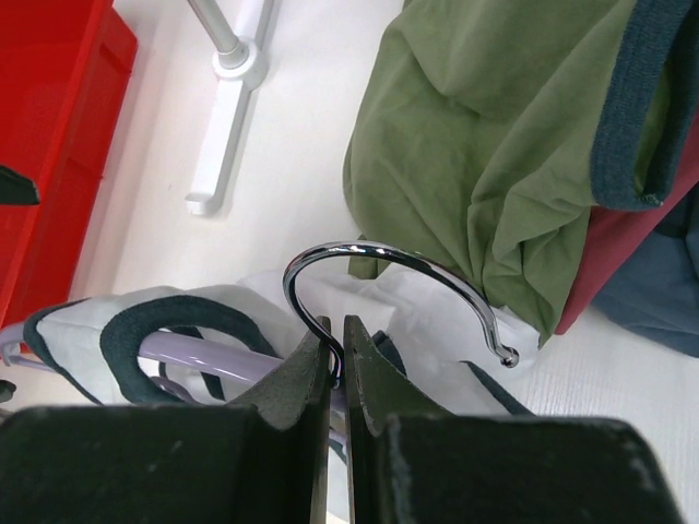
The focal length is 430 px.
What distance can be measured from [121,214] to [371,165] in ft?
1.00

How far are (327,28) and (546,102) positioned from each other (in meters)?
0.36

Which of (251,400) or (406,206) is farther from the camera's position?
(406,206)

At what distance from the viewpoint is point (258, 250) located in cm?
43.5

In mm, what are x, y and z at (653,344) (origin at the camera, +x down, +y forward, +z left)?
(62, 336, -241)

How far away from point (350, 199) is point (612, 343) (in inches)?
9.97

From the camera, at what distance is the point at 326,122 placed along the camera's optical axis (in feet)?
1.51

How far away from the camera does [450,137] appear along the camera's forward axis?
0.36 m

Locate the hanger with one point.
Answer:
(382, 250)

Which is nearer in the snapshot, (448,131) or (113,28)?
(448,131)

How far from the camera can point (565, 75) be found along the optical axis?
19.0 centimetres

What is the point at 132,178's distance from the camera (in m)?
0.50

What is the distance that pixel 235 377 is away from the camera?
0.496 ft

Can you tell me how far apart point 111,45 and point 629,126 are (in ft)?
1.79

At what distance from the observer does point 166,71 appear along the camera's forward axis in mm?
531

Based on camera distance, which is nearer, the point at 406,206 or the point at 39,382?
the point at 406,206

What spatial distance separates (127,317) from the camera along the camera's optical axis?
163mm

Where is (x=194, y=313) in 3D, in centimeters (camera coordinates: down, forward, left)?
(2.1, 18.2, 6.6)
